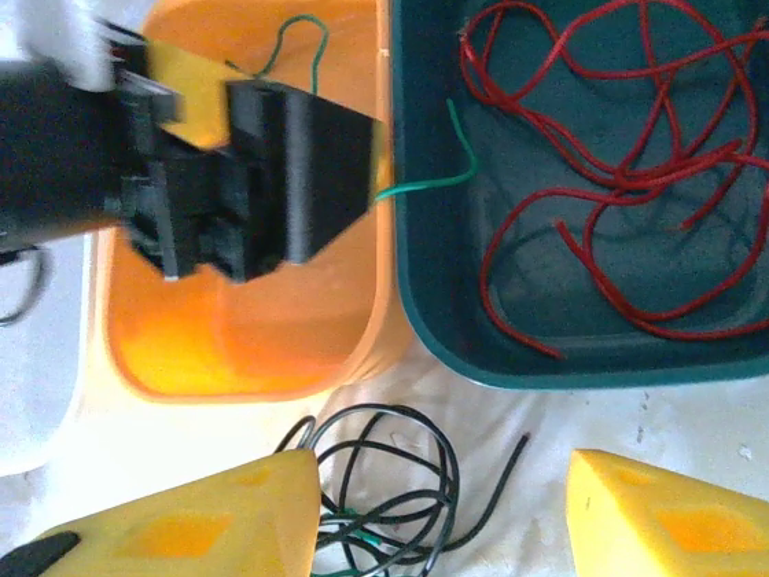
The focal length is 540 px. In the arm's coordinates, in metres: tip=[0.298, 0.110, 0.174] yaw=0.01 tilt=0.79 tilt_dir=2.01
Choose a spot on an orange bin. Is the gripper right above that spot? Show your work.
Orange bin: pixel (300, 331)
Going straight down, the gripper lands at: (580, 435)
Gap right in the image ≈ -0.150 m
Gap up in the image ≈ 0.054 m
Image right, in the arm's axes = (cos(yaw), sin(yaw)) = (cos(0.01), sin(0.01)) = (1.000, 0.010)
Image up, in the arm's axes = (-sin(yaw), cos(yaw)) = (-0.010, 1.000)
Move = gap right · image right + gap up · image up = -0.150 · (1.000, 0.010) + 0.054 · (-0.010, 1.000) = (-0.151, 0.052) m
Goal = tip + move = (0.298, 0.110) + (-0.151, 0.052) = (0.147, 0.162) m
Length of the move = √((-0.151)² + 0.052²) = 0.160 m
Lined up (within 0.02 m)? 0.160 ≥ 0.02, so no
